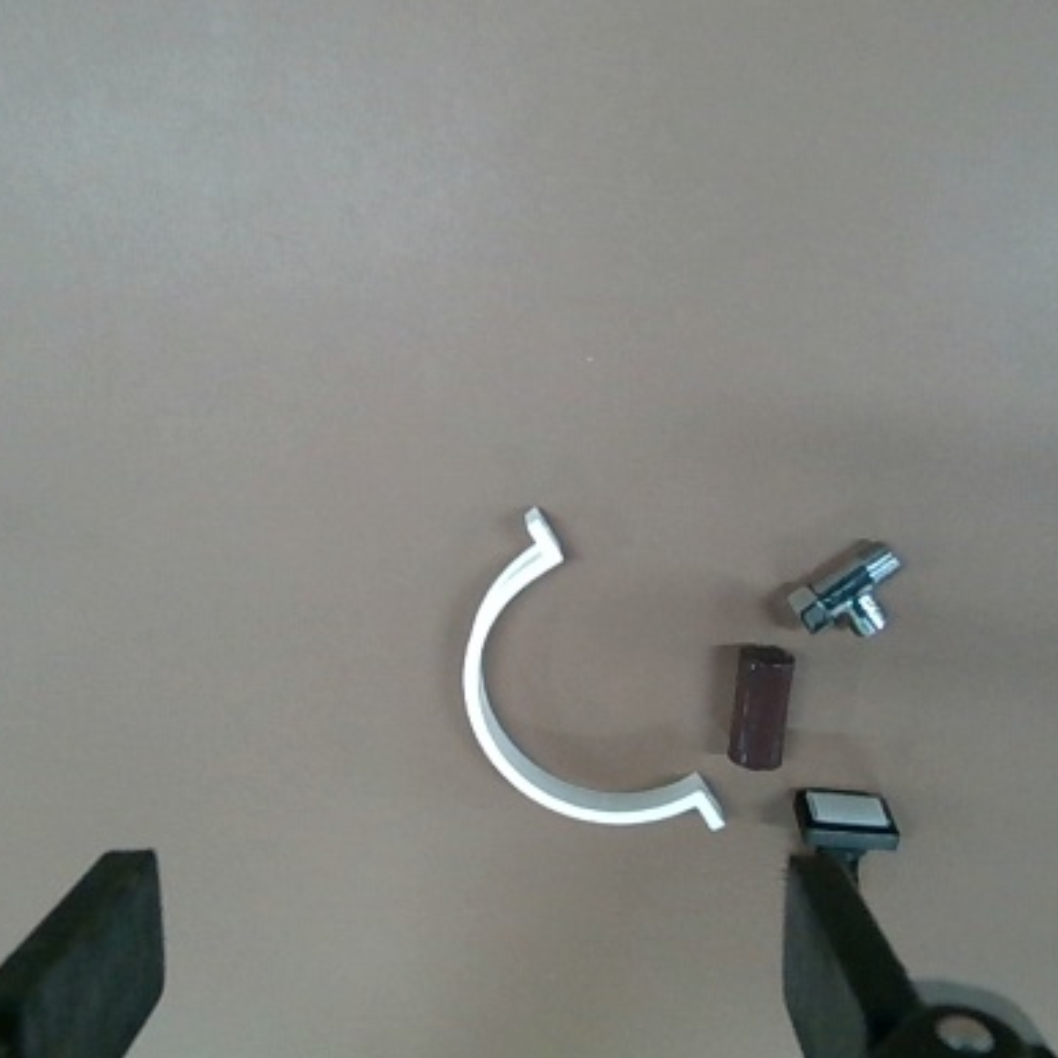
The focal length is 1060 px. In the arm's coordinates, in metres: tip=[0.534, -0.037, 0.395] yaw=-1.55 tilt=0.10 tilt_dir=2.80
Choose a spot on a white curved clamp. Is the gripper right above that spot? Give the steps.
White curved clamp: at (594, 805)
Where the gripper would land: (546, 495)
Offset right in the picture ≈ 0.024 m
Offset up in the picture ≈ -0.171 m
Picture right, in the arm's axes = (cos(yaw), sin(yaw)) = (cos(-1.55), sin(-1.55)) = (0.021, -1.000)
Picture up, in the arm's axes = (-sin(yaw), cos(yaw)) = (1.000, 0.021)
Move = offset right × picture right + offset up × picture up = 0.024 × (0.021, -1.000) + (-0.171) × (1.000, 0.021) = (-0.170, -0.028) m
New position = tip + move = (0.534, -0.037) + (-0.170, -0.028) = (0.364, -0.065) m
Distance to move = √((-0.170)² + (-0.028)²) = 0.172 m
Lined up (within 0.02 m)? 0.172 ≥ 0.02, so no
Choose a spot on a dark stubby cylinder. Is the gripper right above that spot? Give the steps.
Dark stubby cylinder: at (764, 668)
Where the gripper would land: (546, 495)
Offset right in the picture ≈ 0.113 m
Offset up in the picture ≈ -0.090 m
Picture right, in the arm's axes = (cos(yaw), sin(yaw)) = (cos(-1.55), sin(-1.55)) = (0.021, -1.000)
Picture up, in the arm's axes = (-sin(yaw), cos(yaw)) = (1.000, 0.021)
Move = offset right × picture right + offset up × picture up = 0.113 × (0.021, -1.000) + (-0.090) × (1.000, 0.021) = (-0.088, -0.115) m
New position = tip + move = (0.534, -0.037) + (-0.088, -0.115) = (0.446, -0.152) m
Distance to move = √((-0.088)² + (-0.115)²) = 0.145 m
Lined up (within 0.02 m)? 0.145 ≥ 0.02, so no
